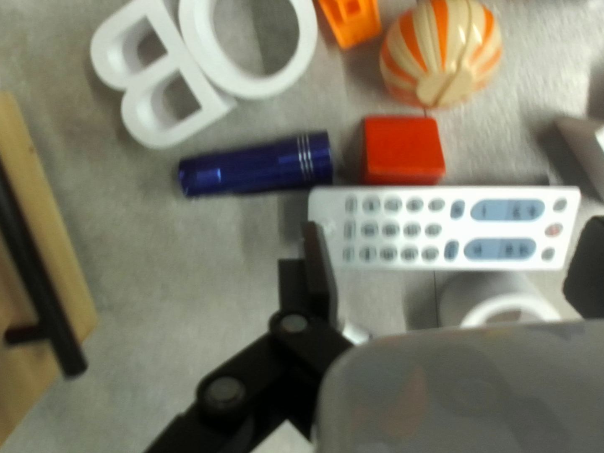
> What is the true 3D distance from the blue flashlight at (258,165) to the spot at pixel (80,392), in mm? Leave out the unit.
244
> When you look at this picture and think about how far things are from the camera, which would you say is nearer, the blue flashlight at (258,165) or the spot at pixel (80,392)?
blue flashlight at (258,165)
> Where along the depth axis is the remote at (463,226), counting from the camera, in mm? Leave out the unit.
261
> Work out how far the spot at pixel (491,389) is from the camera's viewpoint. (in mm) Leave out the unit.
72
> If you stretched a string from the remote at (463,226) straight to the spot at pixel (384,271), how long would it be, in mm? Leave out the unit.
62
